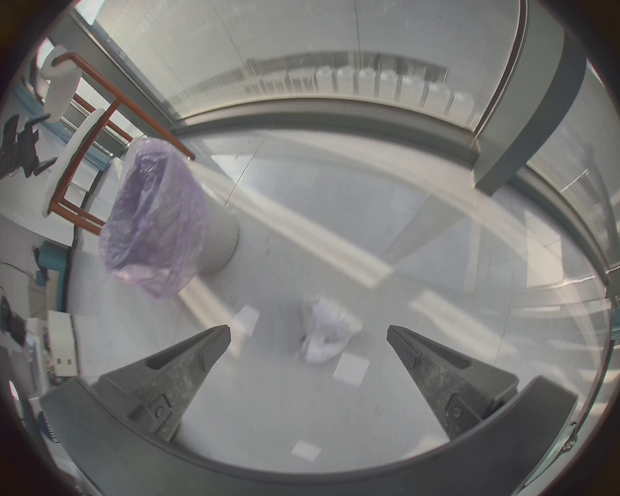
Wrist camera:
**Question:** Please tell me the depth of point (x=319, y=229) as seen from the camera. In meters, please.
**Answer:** Roughly 0.383 meters

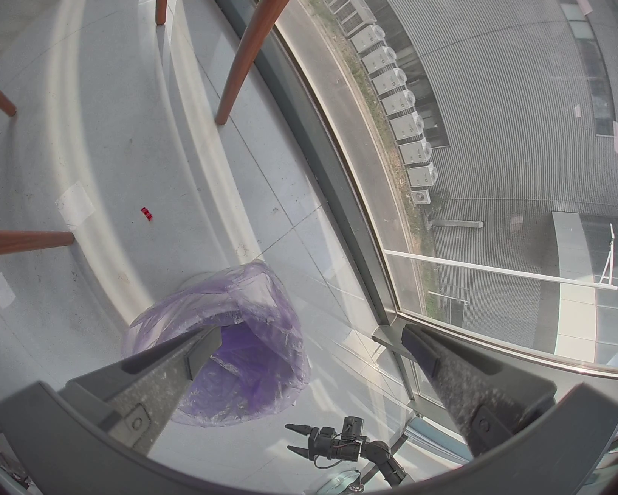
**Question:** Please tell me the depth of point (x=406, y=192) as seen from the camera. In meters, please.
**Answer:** Roughly 0.499 meters

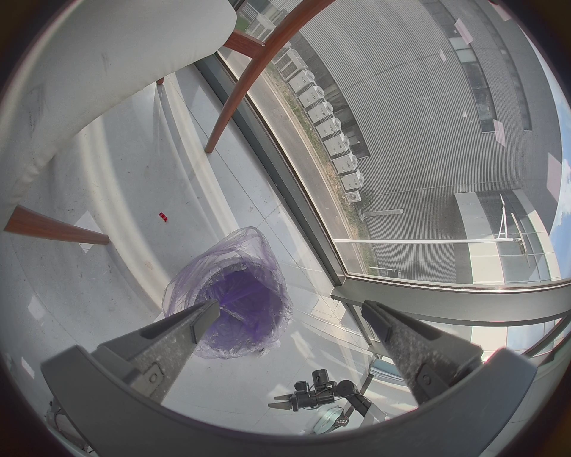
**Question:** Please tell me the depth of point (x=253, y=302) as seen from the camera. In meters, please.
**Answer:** Roughly 0.387 meters

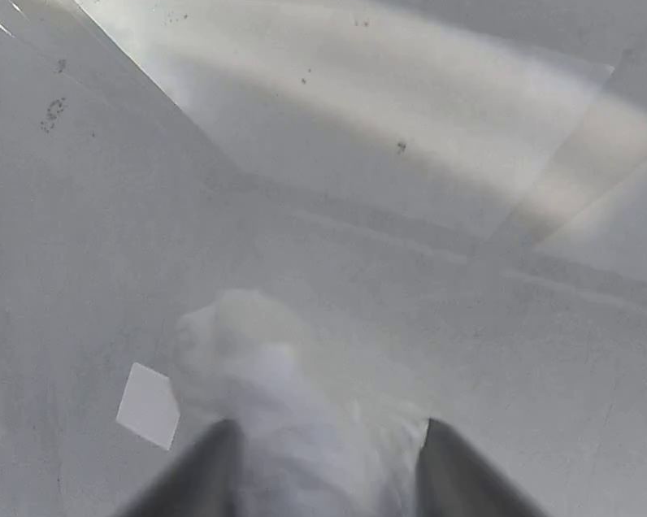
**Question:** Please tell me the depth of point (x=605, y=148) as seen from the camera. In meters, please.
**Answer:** Roughly 0.133 meters

